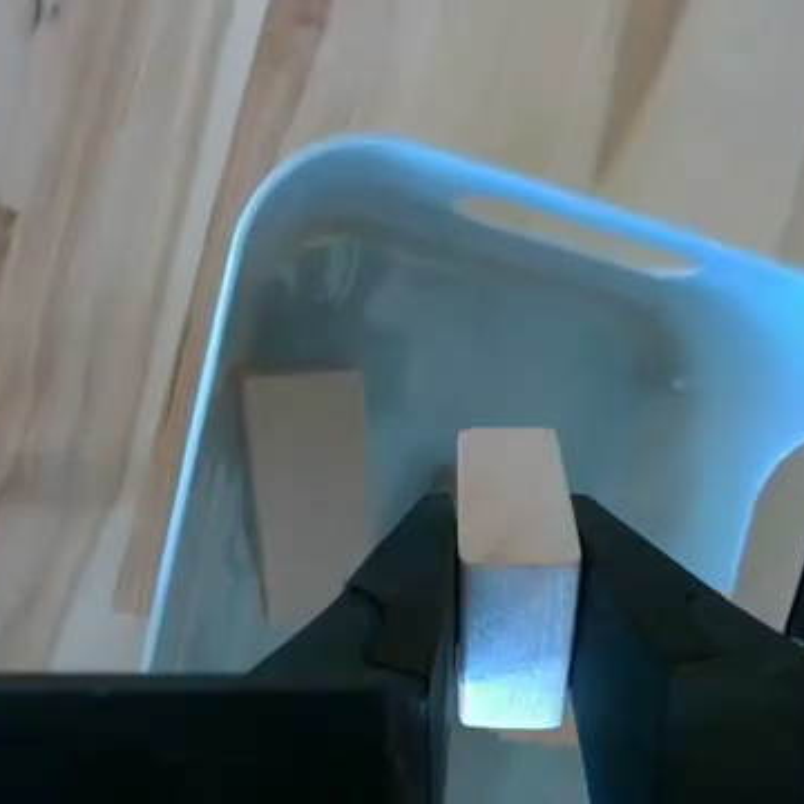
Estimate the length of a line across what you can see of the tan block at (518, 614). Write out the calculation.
Real size ≈ 4.2 cm
Endpoints: (518, 429), (518, 729)
Size in the image = 729 − 429 = 300 px
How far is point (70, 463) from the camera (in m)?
0.19
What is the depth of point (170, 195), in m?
0.19
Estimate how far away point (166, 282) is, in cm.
19.3
